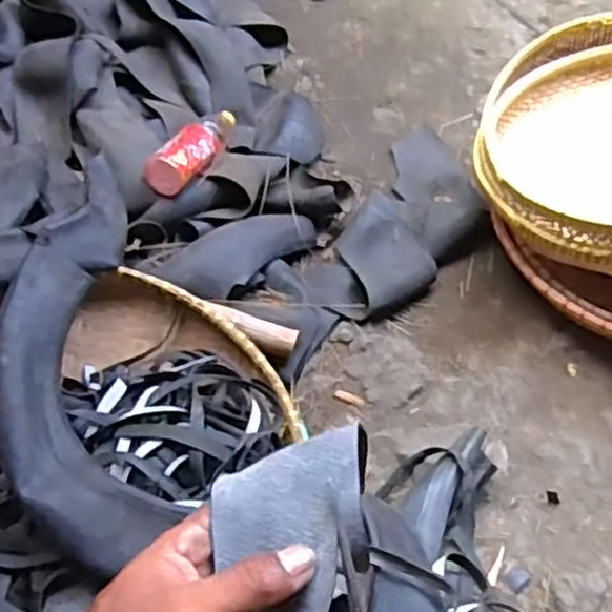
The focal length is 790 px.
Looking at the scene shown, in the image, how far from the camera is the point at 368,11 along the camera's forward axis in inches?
53.37

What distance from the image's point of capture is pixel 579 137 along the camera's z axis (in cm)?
105.7

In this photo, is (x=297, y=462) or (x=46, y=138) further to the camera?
(x=46, y=138)

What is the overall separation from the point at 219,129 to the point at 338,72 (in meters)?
0.251

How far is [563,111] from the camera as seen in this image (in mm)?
1082

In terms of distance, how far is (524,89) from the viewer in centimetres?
109.5

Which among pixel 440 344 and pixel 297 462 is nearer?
pixel 297 462

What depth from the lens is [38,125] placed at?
110.5 centimetres

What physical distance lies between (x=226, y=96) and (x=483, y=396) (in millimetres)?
585

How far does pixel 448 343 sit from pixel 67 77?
2.072 feet

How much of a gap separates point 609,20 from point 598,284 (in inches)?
14.54

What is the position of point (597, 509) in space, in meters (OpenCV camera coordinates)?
(0.338, 0.235, 0.893)

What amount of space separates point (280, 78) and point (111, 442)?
706mm

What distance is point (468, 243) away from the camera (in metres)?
1.114

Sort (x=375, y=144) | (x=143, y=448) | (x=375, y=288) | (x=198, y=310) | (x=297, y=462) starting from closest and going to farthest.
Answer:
(x=297, y=462), (x=143, y=448), (x=198, y=310), (x=375, y=288), (x=375, y=144)

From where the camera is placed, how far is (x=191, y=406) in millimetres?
806

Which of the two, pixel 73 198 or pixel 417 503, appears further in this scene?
pixel 73 198

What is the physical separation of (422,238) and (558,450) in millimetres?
341

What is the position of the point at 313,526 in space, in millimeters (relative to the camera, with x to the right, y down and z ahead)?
(4, 109, 386)

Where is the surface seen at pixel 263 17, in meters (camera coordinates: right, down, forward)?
(-0.067, -0.462, 1.300)

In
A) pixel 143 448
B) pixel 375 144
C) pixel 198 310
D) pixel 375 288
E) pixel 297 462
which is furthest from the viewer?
pixel 375 144

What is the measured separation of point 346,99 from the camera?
1275mm

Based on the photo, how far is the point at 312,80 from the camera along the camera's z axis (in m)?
1.288
